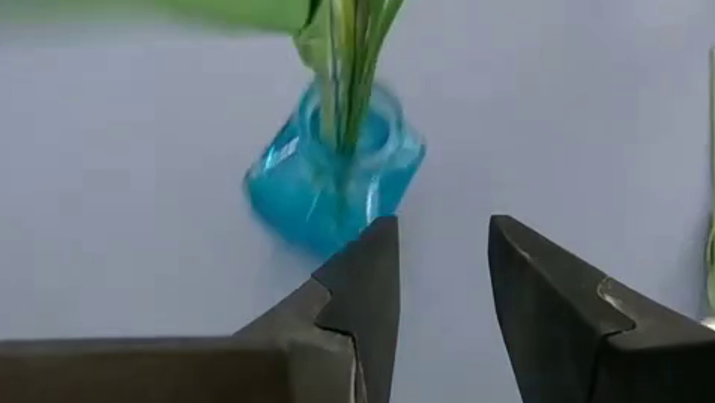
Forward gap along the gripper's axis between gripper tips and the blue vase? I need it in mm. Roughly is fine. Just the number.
92
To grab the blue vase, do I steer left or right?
left
